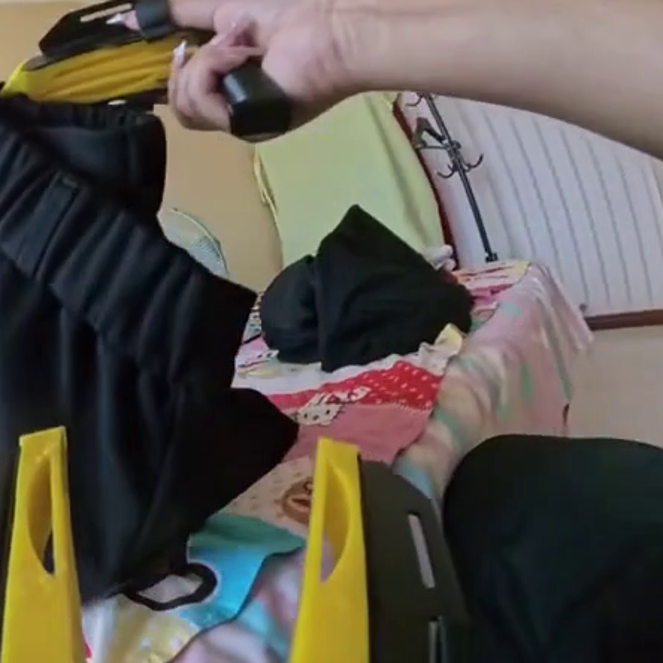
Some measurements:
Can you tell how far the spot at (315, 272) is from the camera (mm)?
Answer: 954
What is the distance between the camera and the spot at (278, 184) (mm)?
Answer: 2727
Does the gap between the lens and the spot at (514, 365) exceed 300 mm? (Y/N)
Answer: Y
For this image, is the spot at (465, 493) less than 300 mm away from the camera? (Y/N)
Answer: N
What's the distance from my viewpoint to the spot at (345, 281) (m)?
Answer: 0.915
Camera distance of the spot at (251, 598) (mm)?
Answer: 294
